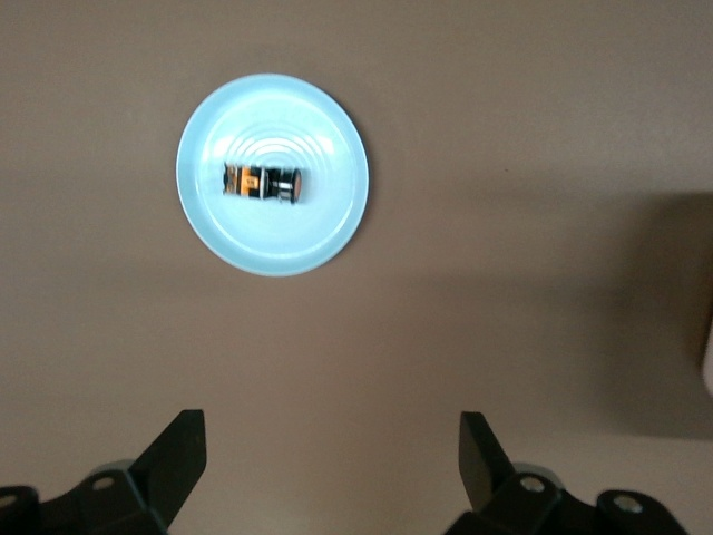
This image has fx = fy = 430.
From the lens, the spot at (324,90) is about 0.400 meters away.
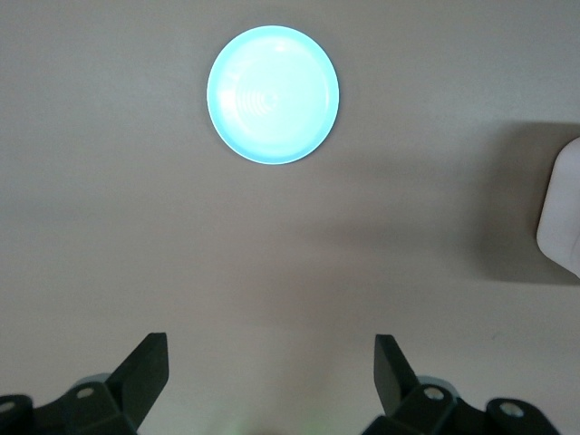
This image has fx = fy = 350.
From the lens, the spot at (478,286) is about 0.584 meters away.
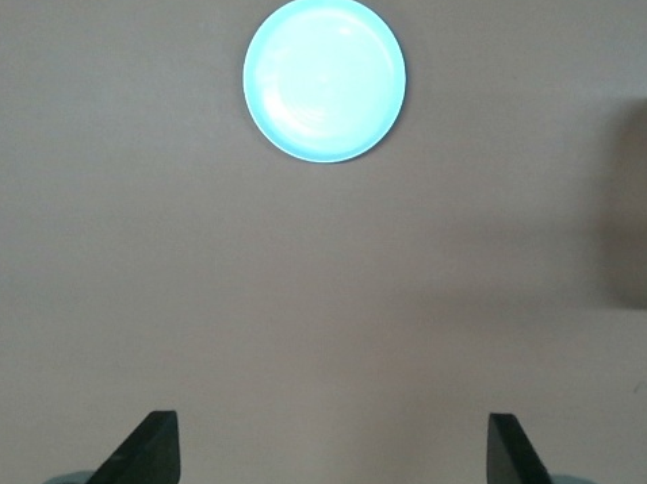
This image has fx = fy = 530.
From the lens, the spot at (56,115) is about 0.652 meters away.
